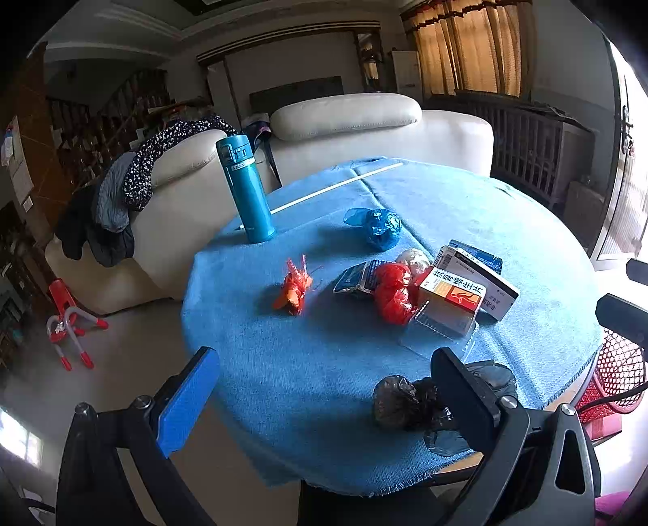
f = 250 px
The depth of the round desk @ <461, 467> is 166 mm.
The depth of the crumpled black plastic bag @ <405, 401> is 195 mm.
The depth of the red crumpled bag @ <391, 293> is 313 mm.
The depth of the white-and-orange medicine box @ <452, 301> is 266 mm.
The depth of the blue crumpled bag @ <381, 228> is 431 mm.
The depth of the small orange wrapper @ <294, 289> is 382 mm.
